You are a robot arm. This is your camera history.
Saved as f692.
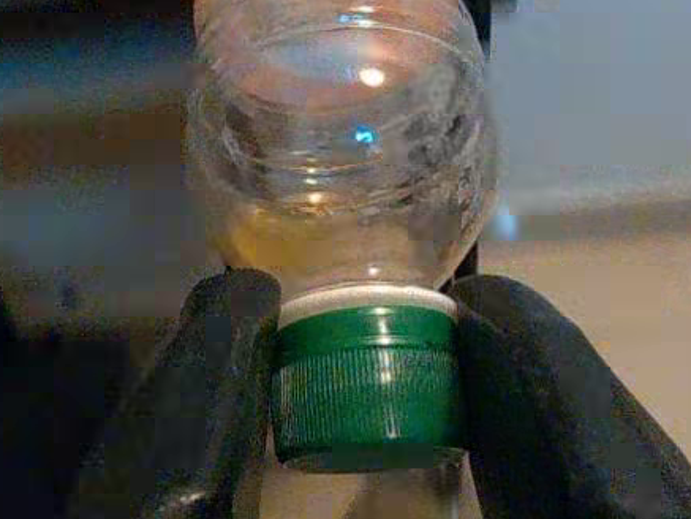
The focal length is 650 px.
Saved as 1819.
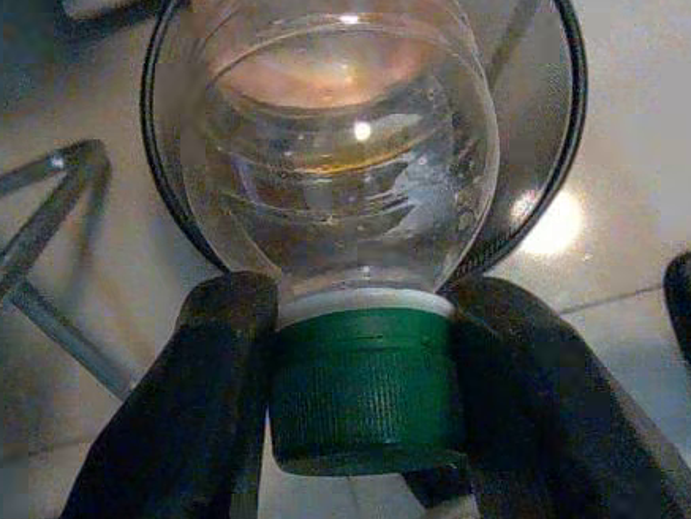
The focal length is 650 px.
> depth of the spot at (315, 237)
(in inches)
Its depth is about 4.6 inches.
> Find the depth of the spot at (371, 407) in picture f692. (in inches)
About 3.3 inches.
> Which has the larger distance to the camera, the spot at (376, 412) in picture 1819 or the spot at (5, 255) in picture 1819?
The spot at (5, 255) in picture 1819 is deeper.
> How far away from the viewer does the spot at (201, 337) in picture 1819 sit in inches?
About 3.0 inches.
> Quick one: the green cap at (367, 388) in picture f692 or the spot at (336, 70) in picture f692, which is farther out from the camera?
The spot at (336, 70) in picture f692, I'd say.
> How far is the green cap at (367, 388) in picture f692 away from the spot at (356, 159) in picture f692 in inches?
Looks like 1.6 inches.
